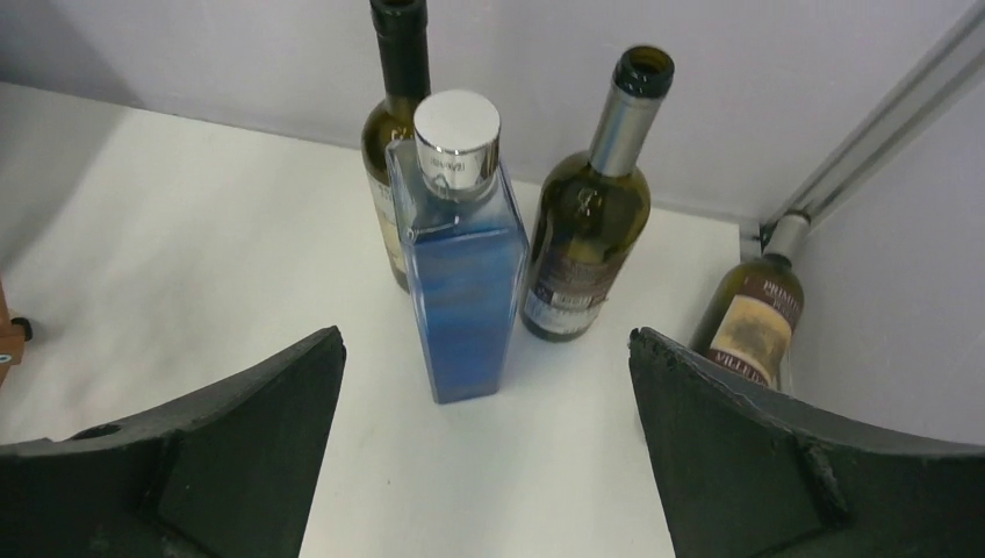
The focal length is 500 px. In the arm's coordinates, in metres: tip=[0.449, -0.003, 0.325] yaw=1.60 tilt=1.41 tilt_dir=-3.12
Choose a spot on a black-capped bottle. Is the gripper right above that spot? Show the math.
Black-capped bottle: at (592, 214)
Spot straight below the gripper: (465, 484)
Error right in the picture ≈ 0.072 m
Error up in the picture ≈ 0.132 m
Picture right, in the arm's axes = (cos(yaw), sin(yaw)) = (cos(1.60), sin(1.60)) = (-0.029, 1.000)
Picture up, in the arm's axes = (-sin(yaw), cos(yaw)) = (-1.000, -0.029)
Move = error right × picture right + error up × picture up = 0.072 × (-0.029, 1.000) + 0.132 × (-1.000, -0.029) = (-0.134, 0.068) m
New position = tip + move = (0.449, -0.003) + (-0.134, 0.068) = (0.315, 0.065) m
Length of the move = √((-0.134)² + 0.068²) = 0.150 m
Lined up (within 0.02 m)? 0.150 ≥ 0.02, so no
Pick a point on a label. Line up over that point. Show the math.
Label: at (750, 342)
Spot straight below the gripper: (465, 484)
Error right in the picture ≈ 0.230 m
Error up in the picture ≈ 0.101 m
Picture right, in the arm's axes = (cos(yaw), sin(yaw)) = (cos(1.60), sin(1.60)) = (-0.029, 1.000)
Picture up, in the arm's axes = (-sin(yaw), cos(yaw)) = (-1.000, -0.029)
Move = error right × picture right + error up × picture up = 0.230 × (-0.029, 1.000) + 0.101 × (-1.000, -0.029) = (-0.108, 0.227) m
New position = tip + move = (0.449, -0.003) + (-0.108, 0.227) = (0.341, 0.224) m
Length of the move = √((-0.108)² + 0.227²) = 0.251 m
Lined up already (within 0.02 m)? 0.251 ≥ 0.02, so no
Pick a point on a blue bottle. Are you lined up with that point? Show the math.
Blue bottle: at (460, 226)
Spot straight below the gripper: (465, 484)
Error right in the picture ≈ -0.009 m
Error up in the picture ≈ 0.066 m
Picture right, in the arm's axes = (cos(yaw), sin(yaw)) = (cos(1.60), sin(1.60)) = (-0.029, 1.000)
Picture up, in the arm's axes = (-sin(yaw), cos(yaw)) = (-1.000, -0.029)
Move = error right × picture right + error up × picture up = -0.009 × (-0.029, 1.000) + 0.066 × (-1.000, -0.029) = (-0.066, -0.011) m
New position = tip + move = (0.449, -0.003) + (-0.066, -0.011) = (0.383, -0.014) m
Length of the move = √((-0.066)² + (-0.011)²) = 0.067 m
Lined up (within 0.02 m)? 0.067 ≥ 0.02, so no
